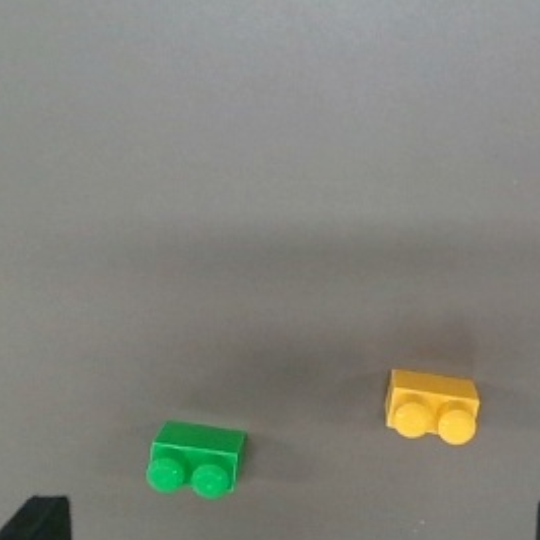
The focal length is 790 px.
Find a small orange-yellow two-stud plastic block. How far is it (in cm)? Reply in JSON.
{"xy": [425, 402], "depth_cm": 55.7}
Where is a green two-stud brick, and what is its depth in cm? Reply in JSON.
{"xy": [199, 455], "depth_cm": 56.2}
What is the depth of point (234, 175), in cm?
56.4
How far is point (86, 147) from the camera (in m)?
0.560
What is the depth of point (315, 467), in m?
0.606
